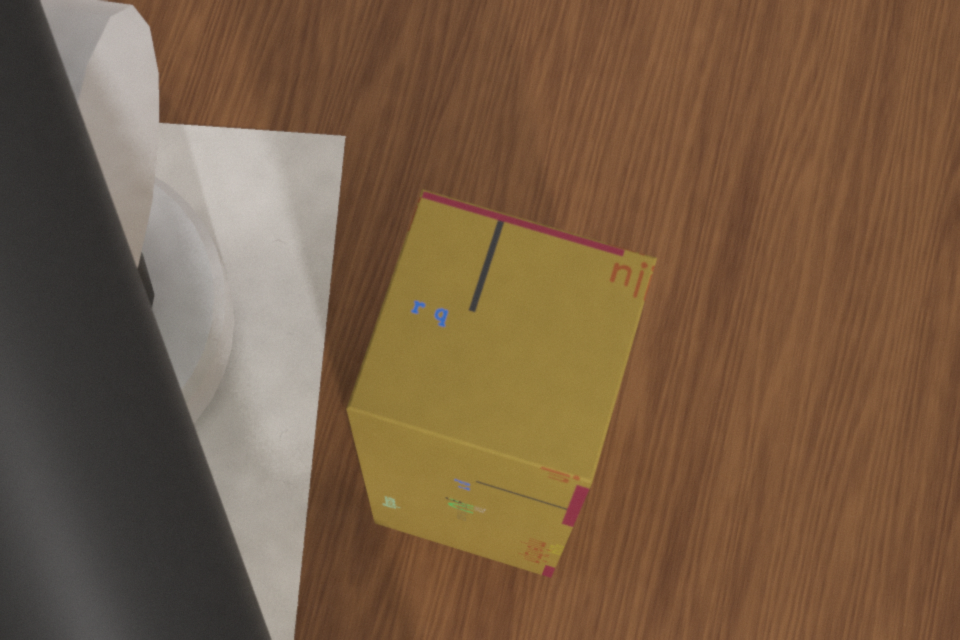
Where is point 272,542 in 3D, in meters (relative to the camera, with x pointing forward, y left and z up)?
(0.632, 0.085, -0.091)

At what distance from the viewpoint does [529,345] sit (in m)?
0.463

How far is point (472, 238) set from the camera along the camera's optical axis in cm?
47.3

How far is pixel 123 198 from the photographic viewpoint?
0.493 m

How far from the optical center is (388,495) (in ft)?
1.862

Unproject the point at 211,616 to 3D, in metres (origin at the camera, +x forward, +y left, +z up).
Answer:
(0.386, 0.067, -0.074)

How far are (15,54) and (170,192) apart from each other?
0.307 metres

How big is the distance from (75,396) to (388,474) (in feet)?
0.632

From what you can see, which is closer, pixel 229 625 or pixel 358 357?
pixel 229 625

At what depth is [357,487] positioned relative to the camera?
0.640 meters

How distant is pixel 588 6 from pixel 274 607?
304mm

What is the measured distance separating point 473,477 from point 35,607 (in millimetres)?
168

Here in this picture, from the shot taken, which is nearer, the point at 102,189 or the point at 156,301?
the point at 102,189

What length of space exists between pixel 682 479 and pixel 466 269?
8.32 inches

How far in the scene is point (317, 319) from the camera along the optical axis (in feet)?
2.171

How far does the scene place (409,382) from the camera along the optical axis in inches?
18.08

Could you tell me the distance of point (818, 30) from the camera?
2.327ft

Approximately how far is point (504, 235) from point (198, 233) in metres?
0.203

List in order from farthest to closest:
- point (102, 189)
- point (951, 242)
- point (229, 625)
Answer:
point (951, 242), point (229, 625), point (102, 189)

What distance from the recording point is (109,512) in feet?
1.184

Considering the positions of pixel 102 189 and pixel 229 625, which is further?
pixel 229 625

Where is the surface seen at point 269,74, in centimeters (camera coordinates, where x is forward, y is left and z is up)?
(69.7, 9.5, 11.0)

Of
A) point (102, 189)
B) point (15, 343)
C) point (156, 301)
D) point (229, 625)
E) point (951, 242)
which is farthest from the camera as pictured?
point (951, 242)
